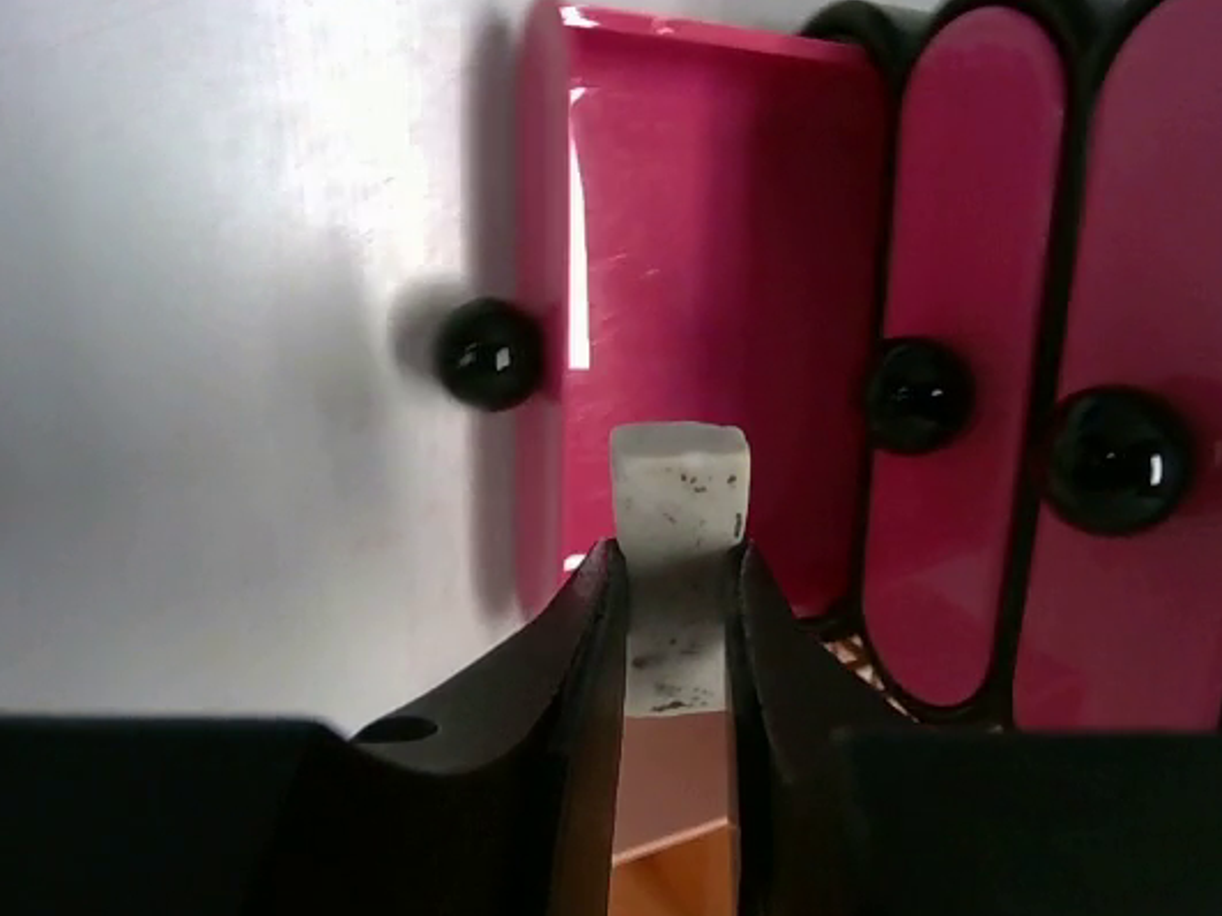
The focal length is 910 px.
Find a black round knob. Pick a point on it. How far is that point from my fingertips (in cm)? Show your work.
Where the fingertips would meet: at (680, 563), depth ≈ 14.9 cm
Black round knob: at (1119, 449), depth ≈ 17.2 cm
Forward = object depth - fingertip depth = 17.2 - 14.9 = 2.3 cm
Right of the fingertips ≈ 8.3 cm
Down from the fingertips ≈ -1.9 cm
Distance = sqrt(forward^2 + right^2 + down^2) = sqrt(2.3^2 + 8.3^2 + (-1.9)^2) = 8.8 cm
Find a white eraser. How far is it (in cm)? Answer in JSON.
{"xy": [680, 472], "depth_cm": 13.5}
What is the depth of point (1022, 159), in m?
0.200
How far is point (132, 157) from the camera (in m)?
0.204
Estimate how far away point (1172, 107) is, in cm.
16.8
